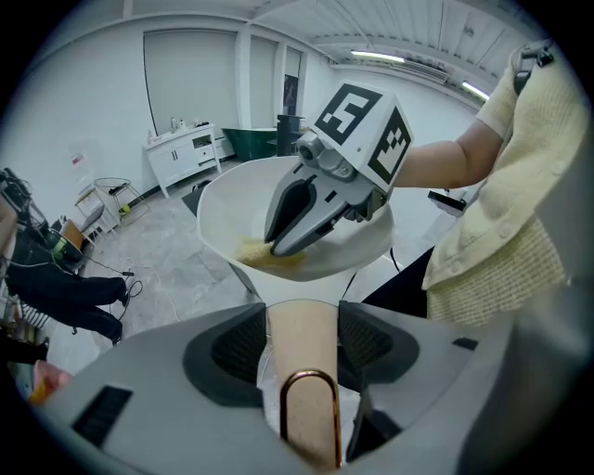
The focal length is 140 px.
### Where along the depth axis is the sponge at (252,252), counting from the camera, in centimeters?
The sponge at (252,252) sits about 15.8 cm away.

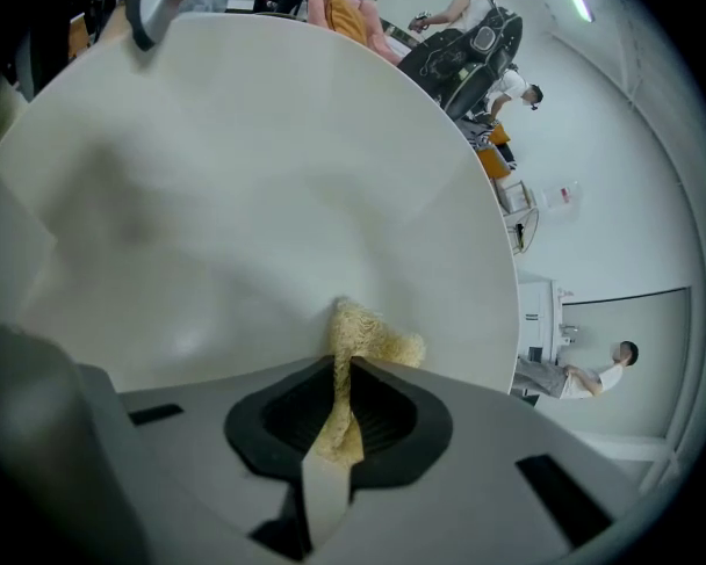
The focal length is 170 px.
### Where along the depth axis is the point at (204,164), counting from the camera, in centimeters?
The point at (204,164) sits about 8.3 cm away.

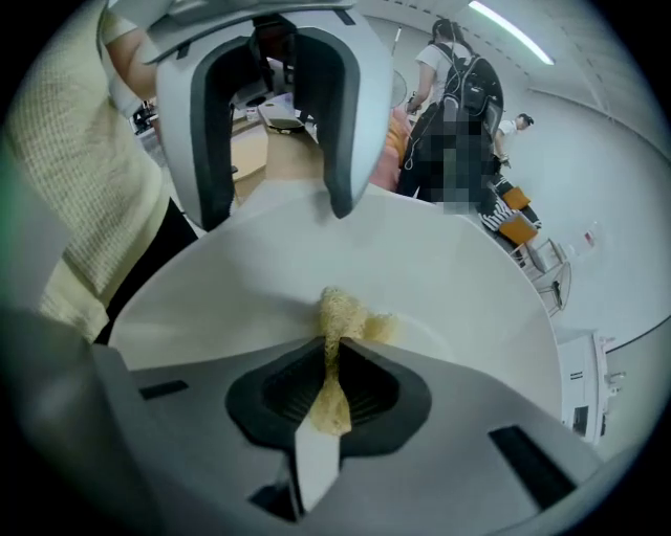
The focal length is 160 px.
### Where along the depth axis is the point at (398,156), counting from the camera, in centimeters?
The point at (398,156) sits about 95.4 cm away.

